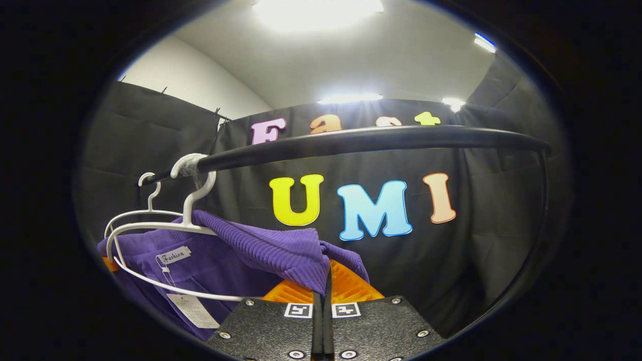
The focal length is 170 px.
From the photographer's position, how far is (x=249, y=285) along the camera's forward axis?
0.137 metres

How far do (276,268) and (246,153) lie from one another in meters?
0.110

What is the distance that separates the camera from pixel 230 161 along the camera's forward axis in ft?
0.447

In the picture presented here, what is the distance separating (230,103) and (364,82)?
7.870 feet

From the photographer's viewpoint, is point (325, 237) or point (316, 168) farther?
point (316, 168)

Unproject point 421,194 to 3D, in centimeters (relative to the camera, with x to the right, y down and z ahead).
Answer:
(56.4, 8.7, 78.9)

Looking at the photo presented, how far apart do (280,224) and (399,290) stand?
85.3cm

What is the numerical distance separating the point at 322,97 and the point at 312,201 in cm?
308.3

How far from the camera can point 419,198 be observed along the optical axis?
2.577ft

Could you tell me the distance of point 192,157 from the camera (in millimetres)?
148

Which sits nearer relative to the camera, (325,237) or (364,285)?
(364,285)

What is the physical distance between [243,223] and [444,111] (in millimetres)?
1830

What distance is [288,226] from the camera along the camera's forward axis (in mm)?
916

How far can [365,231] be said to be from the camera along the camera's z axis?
0.798 meters

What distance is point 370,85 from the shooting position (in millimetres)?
2592

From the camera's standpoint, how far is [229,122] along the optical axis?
4.279 feet

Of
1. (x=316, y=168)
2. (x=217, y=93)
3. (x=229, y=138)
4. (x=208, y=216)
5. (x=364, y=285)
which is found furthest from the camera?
(x=217, y=93)

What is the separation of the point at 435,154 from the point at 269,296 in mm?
1126

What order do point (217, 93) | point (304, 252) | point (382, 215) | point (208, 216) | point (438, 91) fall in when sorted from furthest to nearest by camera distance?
point (438, 91) > point (217, 93) > point (382, 215) > point (208, 216) > point (304, 252)

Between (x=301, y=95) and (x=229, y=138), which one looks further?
(x=301, y=95)

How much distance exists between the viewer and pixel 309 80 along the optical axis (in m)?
2.520

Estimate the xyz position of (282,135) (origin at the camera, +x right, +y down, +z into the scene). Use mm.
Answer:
(-283, -382, 1149)

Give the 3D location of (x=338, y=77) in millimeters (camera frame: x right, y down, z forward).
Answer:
(312, -2155, 2437)
